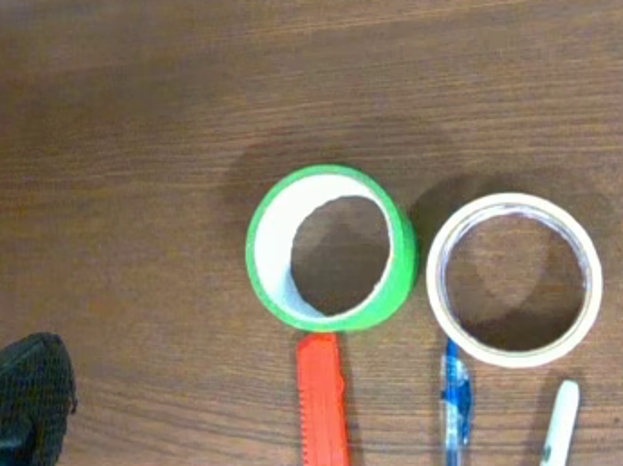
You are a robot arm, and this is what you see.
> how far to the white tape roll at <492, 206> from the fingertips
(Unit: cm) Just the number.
25
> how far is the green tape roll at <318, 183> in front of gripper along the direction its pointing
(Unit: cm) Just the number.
23
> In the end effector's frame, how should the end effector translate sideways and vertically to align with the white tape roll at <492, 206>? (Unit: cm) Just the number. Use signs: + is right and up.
[7, -10]
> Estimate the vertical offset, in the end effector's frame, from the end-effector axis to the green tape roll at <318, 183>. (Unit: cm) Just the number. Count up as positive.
-9
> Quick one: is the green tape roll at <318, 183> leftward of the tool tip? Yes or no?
Yes
